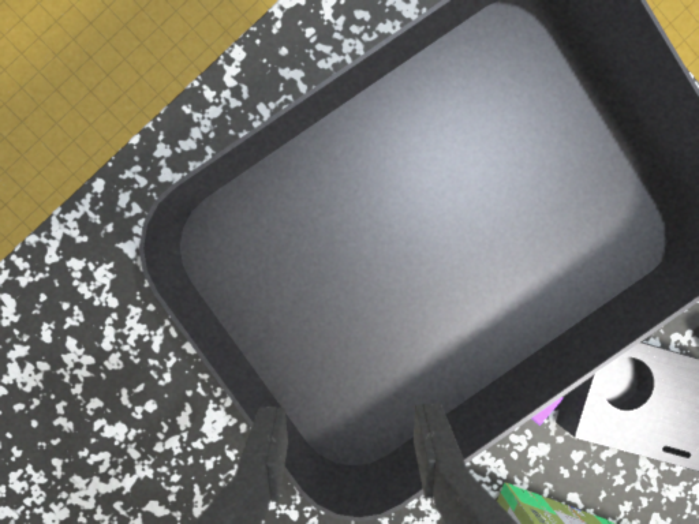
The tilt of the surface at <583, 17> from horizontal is 90°.
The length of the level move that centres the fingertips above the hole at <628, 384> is 0.22 m.
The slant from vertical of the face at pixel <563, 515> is 0°.
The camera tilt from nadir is 4°.
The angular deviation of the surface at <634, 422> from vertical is 90°.
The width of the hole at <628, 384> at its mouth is 0.04 m.
